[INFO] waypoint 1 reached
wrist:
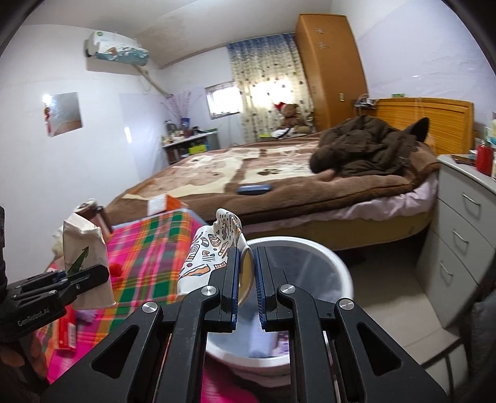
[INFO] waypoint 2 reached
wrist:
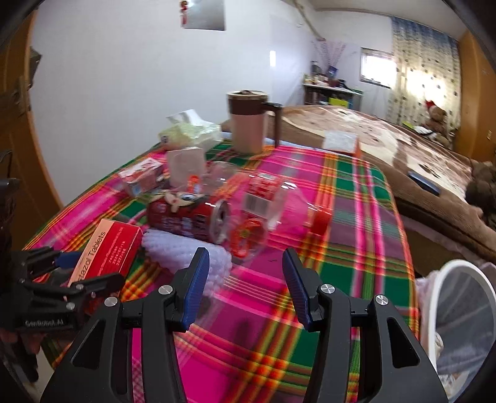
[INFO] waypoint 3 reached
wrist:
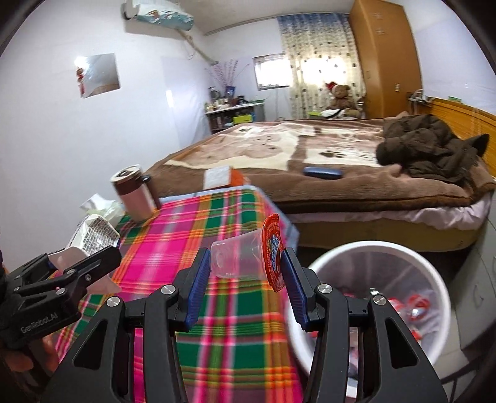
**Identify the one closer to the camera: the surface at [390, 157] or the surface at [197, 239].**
The surface at [197, 239]

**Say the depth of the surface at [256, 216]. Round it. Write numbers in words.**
Thirty-eight centimetres

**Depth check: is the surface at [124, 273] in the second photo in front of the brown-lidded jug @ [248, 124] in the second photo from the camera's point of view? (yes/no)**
Yes

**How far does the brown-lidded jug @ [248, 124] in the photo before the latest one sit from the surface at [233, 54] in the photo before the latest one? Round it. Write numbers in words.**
One hundred forty-three centimetres

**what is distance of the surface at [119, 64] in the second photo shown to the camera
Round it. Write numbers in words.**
Seventy-four centimetres

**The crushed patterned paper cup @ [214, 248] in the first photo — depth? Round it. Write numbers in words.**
Fifteen centimetres

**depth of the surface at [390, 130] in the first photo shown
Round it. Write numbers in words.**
Sixty-eight centimetres

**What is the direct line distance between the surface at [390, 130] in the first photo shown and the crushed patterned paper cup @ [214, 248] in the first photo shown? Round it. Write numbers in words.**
One hundred centimetres

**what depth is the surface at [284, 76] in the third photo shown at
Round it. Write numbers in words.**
Two hundred fourteen centimetres

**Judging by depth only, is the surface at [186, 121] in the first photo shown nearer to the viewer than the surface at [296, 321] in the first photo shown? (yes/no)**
No

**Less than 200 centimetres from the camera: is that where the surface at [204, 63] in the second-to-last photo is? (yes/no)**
Yes

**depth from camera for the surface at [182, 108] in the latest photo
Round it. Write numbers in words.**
One hundred ninety-four centimetres

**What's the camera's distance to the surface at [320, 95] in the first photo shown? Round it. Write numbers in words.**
One hundred seventy centimetres

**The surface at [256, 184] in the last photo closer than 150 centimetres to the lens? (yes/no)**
Yes

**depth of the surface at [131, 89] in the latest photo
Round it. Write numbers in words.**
One hundred twenty-six centimetres

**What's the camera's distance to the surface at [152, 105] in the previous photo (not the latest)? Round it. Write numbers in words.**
One hundred five centimetres

